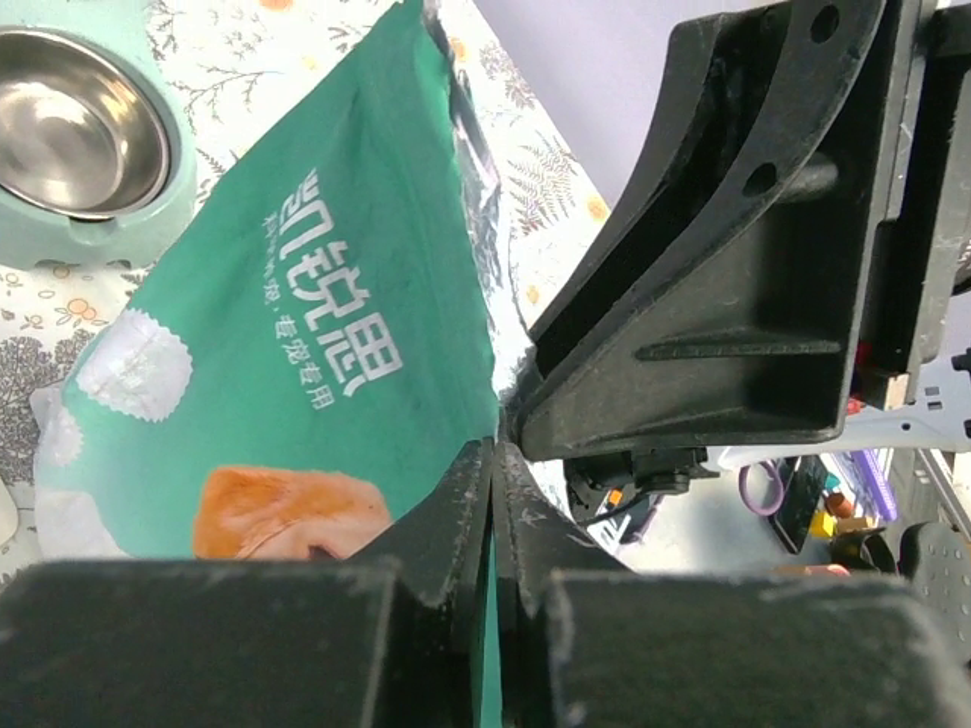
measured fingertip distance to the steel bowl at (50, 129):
41.9 cm
